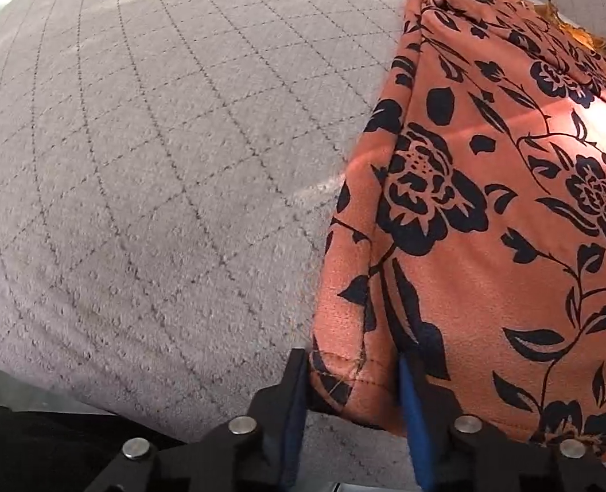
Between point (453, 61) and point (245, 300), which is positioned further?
point (453, 61)

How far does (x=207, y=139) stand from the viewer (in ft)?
0.490

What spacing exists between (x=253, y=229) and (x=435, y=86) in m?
0.130

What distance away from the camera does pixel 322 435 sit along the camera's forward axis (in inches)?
4.49

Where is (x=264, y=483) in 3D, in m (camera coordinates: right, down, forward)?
(-0.010, 0.049, 0.061)

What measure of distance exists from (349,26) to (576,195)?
0.619 ft

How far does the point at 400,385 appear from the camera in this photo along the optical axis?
105 mm

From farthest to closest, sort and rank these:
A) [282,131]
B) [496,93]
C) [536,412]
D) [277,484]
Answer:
[496,93]
[282,131]
[536,412]
[277,484]

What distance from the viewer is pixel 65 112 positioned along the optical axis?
153 millimetres

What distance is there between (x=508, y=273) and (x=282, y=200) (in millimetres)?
101

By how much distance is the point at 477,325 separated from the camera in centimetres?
12.3

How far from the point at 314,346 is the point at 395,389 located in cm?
3.1

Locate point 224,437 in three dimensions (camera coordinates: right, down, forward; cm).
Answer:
(-2.0, 4.4, 7.3)

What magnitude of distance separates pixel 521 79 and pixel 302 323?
23.0cm

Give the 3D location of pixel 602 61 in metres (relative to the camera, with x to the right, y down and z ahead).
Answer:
(0.360, -0.247, 0.276)

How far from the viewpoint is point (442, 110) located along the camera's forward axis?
0.552 ft

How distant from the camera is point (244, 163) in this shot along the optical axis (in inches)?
5.74

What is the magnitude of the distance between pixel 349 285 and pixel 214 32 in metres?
0.182

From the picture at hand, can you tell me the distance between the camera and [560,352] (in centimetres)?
11.9

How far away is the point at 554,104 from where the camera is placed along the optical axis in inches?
7.64

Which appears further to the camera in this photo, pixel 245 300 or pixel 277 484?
pixel 245 300

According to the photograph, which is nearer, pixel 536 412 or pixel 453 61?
pixel 536 412

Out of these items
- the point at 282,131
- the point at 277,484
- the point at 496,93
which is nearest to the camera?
the point at 277,484
